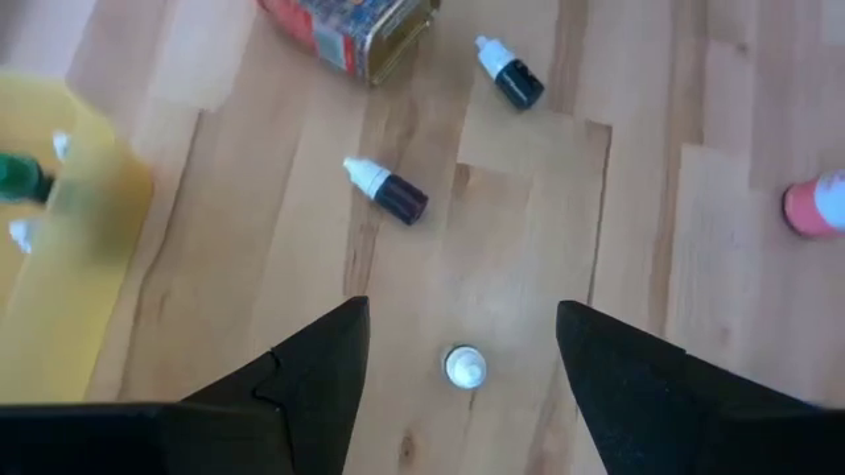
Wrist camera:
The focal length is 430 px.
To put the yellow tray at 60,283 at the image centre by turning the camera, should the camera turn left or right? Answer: left
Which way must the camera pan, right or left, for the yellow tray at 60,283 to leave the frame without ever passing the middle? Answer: right
